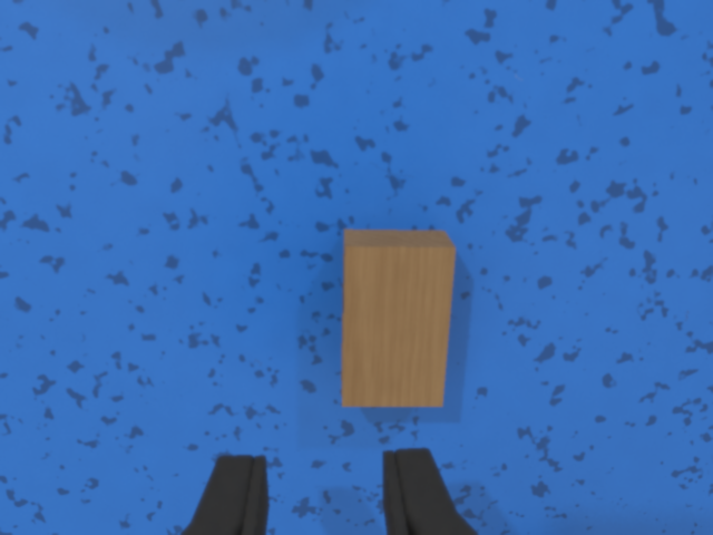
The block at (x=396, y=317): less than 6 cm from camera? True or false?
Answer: false
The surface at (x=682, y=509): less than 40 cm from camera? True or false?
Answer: true
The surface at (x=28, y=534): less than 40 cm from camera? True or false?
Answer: true
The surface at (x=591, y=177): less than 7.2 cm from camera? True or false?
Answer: false
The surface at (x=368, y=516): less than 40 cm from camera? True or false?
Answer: true
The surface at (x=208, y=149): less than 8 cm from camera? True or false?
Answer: false
